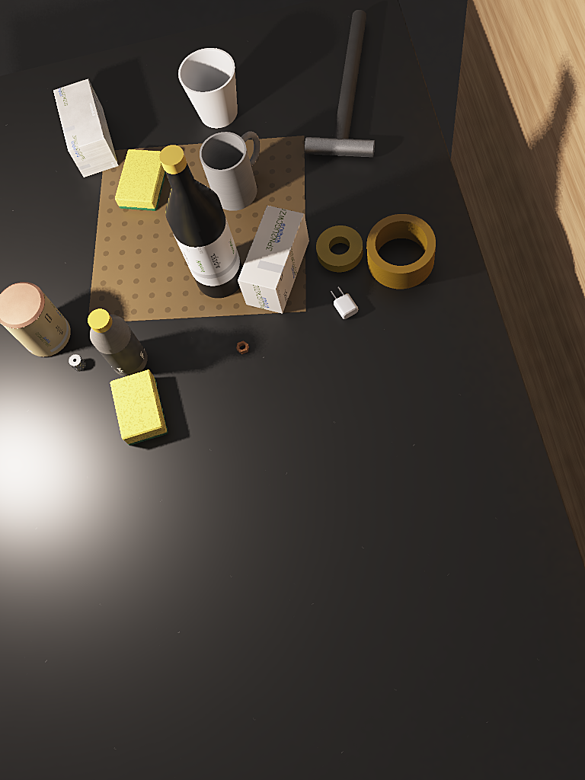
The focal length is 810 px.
### Depth of the gear at (77, 362) from the viewer? (Unit: feet)
About 4.0 feet

### So how far away from us is the spot at pixel (124, 208) in this picture? (Unit: feet)
About 4.4 feet

### What's the depth to the sponge at (141, 180)? (Unit: feet)
About 4.3 feet

### Find the distance between the spot at pixel (97, 161) and the camera. (Unit: feet)
About 4.4 feet

### How far are the sponge at (141, 180) and the gear at (77, 362) from each other? (Unit: feet)
About 1.1 feet

### What is the Euclidean distance between the spot at pixel (124, 208) and the mug at (236, 178)? (Unit: feet)
About 0.7 feet

